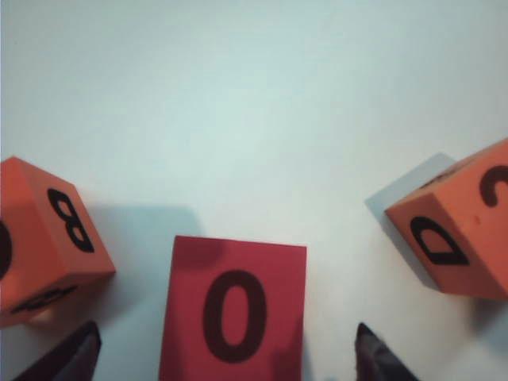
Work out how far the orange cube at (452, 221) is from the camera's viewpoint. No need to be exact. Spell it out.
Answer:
Fourteen centimetres
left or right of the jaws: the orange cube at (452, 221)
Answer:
Right
